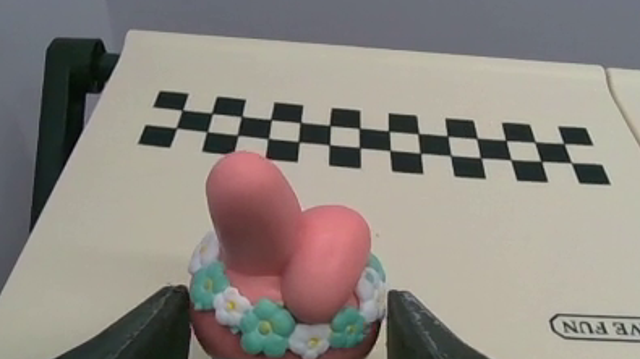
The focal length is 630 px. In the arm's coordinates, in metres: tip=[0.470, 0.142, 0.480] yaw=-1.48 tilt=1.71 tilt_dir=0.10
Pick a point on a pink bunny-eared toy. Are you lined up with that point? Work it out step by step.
Pink bunny-eared toy: at (287, 288)
Where the gripper would land if lowered straight down: (286, 301)
Error right in the picture ≈ 0.000 m
Error up in the picture ≈ -0.015 m (as if seen from straight overhead; perspective puts the point's pixel above the landing spot)
Picture right, in the arm's axes = (cos(yaw), sin(yaw)) = (cos(-1.48), sin(-1.48)) = (0.091, -0.996)
Picture up, in the arm's axes = (-sin(yaw), cos(yaw)) = (0.996, 0.091)
Move = error right · picture right + error up · picture up = 0.000 · (0.091, -0.996) + (-0.015) · (0.996, 0.091) = (-0.015, -0.001) m
Goal = tip + move = (0.470, 0.142) + (-0.015, -0.001) = (0.455, 0.141) m
Distance to move = √((-0.015)² + (-0.001)²) = 0.015 m
Lined up (within 0.02 m)? 0.015 < 0.02, so yes
